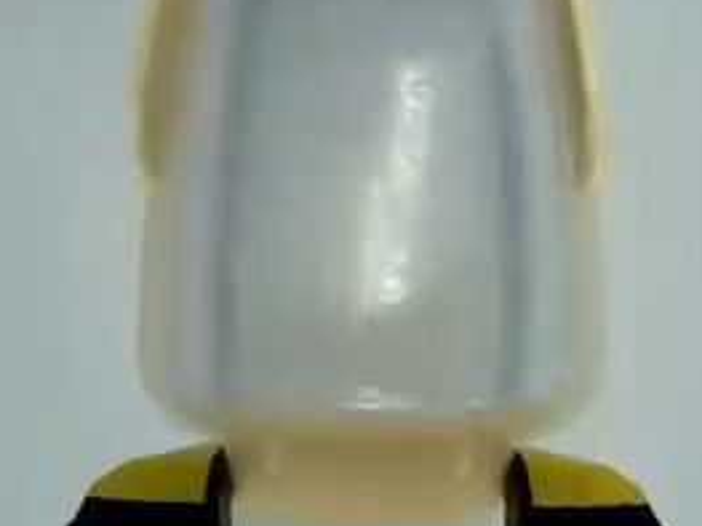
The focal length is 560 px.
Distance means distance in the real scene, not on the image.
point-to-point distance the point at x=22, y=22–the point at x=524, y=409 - 11 in.
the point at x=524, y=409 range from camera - 7 in.
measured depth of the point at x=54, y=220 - 8 in.
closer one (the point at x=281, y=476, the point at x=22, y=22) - The point at x=281, y=476.
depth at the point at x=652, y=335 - 7 in.
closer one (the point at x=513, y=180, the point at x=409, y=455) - The point at x=409, y=455.
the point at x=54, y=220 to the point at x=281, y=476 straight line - 6 in.
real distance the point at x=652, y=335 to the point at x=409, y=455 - 5 in.
